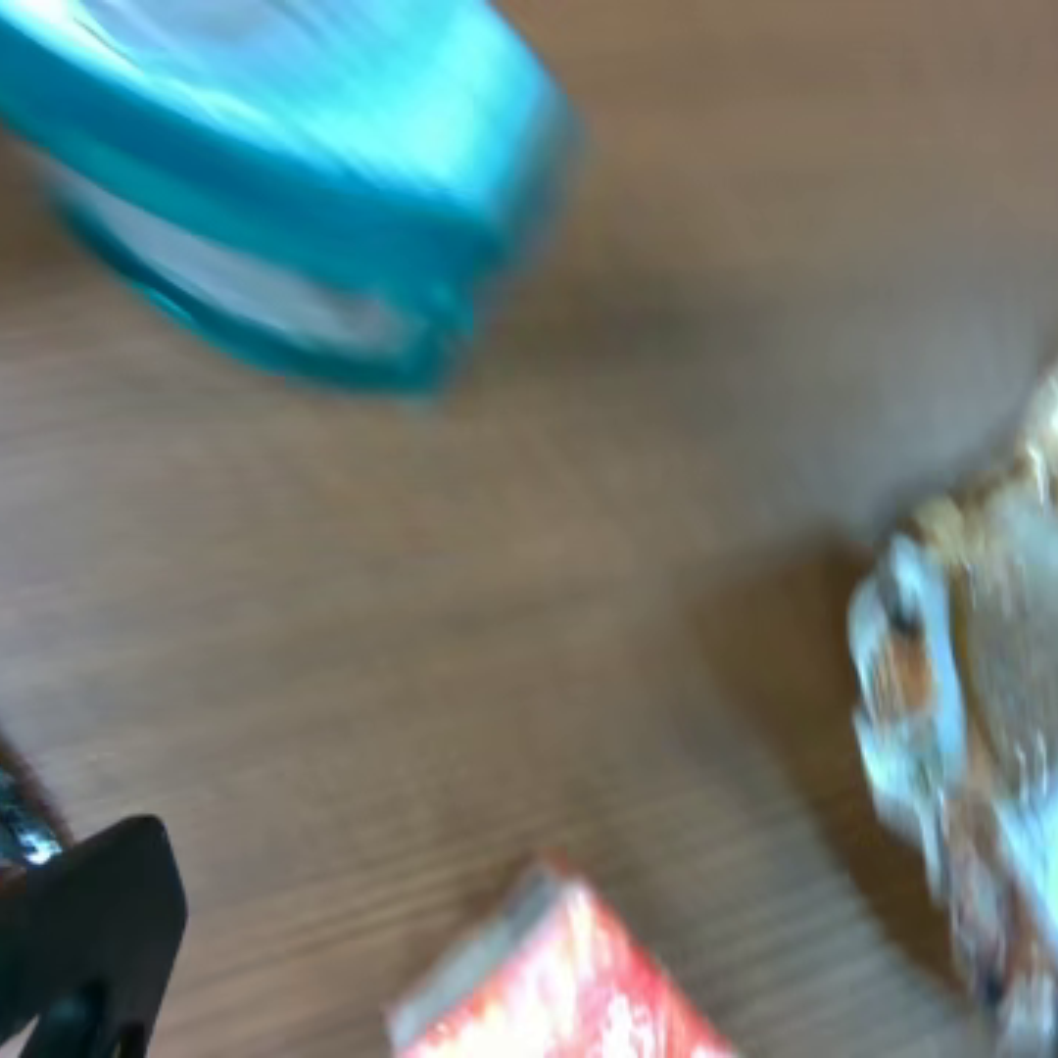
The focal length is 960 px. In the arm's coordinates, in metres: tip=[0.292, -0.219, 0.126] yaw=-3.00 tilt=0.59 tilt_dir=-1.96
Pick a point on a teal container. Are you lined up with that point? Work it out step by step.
Teal container: at (283, 177)
Going straight down, the gripper lands at: (469, 697)
Error right in the image ≈ -0.037 m
Error up in the image ≈ 0.070 m
Image right, in the arm's axes = (cos(yaw), sin(yaw)) = (cos(-3.00), sin(-3.00)) = (-0.990, -0.141)
Image up, in the arm's axes = (-sin(yaw), cos(yaw)) = (0.141, -0.990)
Move = error right × image right + error up × image up = -0.037 × (-0.990, -0.141) + 0.070 × (0.141, -0.990) = (0.046, -0.064) m
Goal = tip + move = (0.292, -0.219) + (0.046, -0.064) = (0.338, -0.283) m
Length of the move = √(0.046² + (-0.064)²) = 0.079 m
Lined up (within 0.02 m)? 0.079 ≥ 0.02, so no
